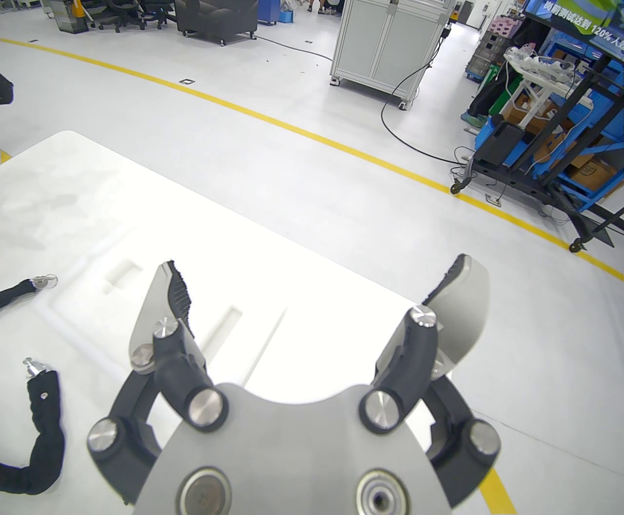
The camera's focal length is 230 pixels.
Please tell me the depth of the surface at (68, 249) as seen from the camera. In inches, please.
around 15.3 in
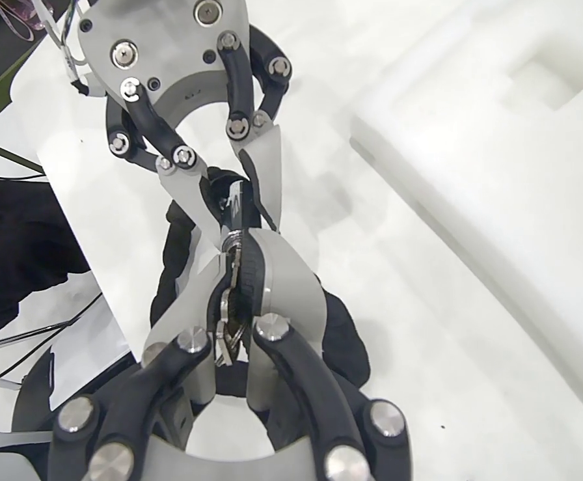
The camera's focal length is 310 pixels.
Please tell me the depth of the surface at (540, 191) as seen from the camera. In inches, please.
around 7.9 in
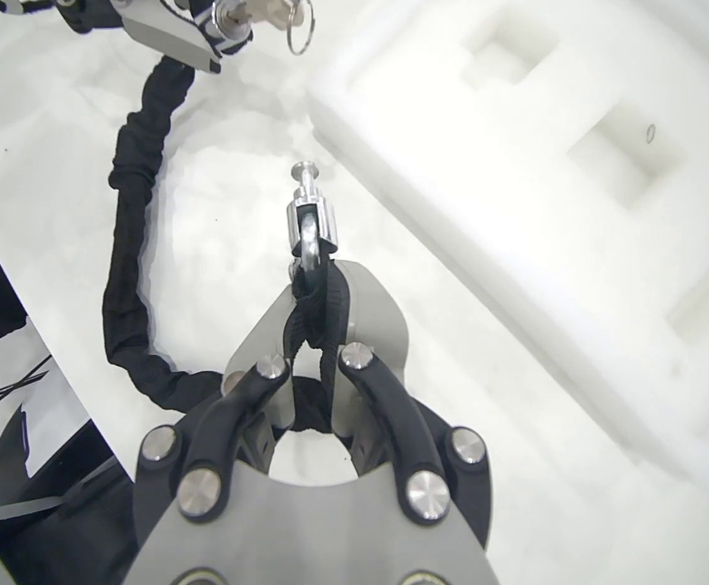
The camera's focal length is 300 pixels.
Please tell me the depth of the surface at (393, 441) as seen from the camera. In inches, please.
around 2.6 in
